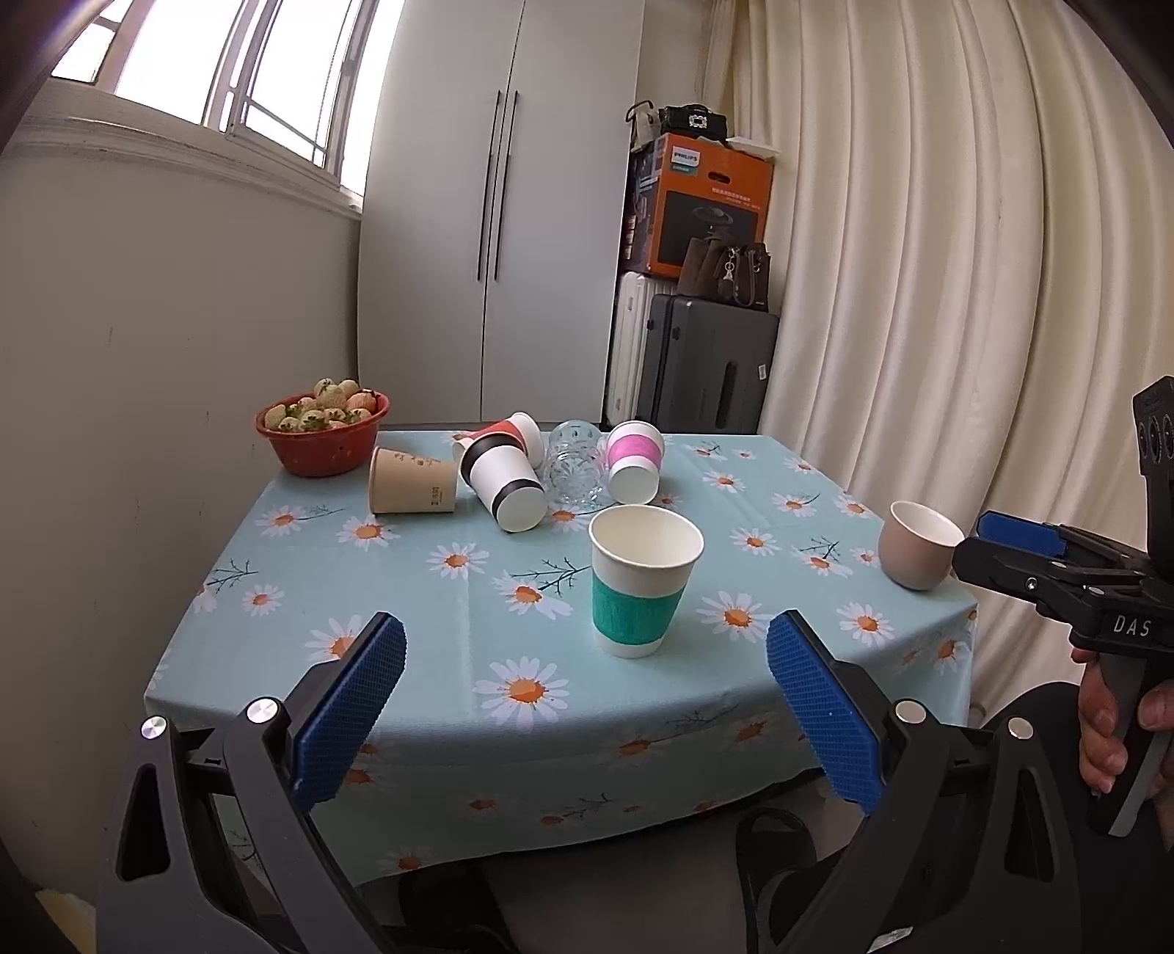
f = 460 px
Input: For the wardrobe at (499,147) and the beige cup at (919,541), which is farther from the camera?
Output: the wardrobe
